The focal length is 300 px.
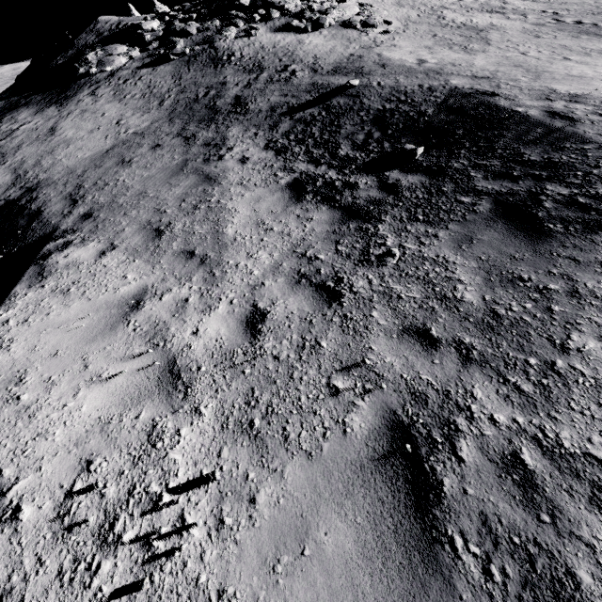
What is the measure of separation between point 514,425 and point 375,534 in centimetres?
138

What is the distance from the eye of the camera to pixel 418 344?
3.14 metres

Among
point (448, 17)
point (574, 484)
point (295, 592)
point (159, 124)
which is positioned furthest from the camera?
point (448, 17)

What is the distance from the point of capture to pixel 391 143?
7.86 meters

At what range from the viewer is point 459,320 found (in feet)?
10.7

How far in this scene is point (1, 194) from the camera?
9.47 metres

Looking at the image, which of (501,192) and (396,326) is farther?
(501,192)

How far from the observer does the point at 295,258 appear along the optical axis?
4.82 m

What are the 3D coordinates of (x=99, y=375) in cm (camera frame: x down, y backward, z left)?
(83, -334, 224)

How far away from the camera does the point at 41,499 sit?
2.39 m

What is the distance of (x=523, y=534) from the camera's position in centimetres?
190

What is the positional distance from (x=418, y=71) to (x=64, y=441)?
13935 millimetres

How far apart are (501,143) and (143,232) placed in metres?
7.81

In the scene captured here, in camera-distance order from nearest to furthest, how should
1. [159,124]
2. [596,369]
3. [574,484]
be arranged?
1. [574,484]
2. [596,369]
3. [159,124]

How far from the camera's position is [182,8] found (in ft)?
64.7

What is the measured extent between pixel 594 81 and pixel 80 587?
13826 millimetres

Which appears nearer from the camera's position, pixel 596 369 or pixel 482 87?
pixel 596 369

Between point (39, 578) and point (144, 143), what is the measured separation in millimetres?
11800

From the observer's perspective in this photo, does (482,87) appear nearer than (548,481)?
No

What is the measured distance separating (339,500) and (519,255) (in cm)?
361

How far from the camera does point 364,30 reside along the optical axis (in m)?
16.3

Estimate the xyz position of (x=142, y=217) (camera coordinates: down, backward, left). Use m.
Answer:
(-1.88, -6.79, 3.58)

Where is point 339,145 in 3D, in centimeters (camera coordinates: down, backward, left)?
(-423, -819, -104)
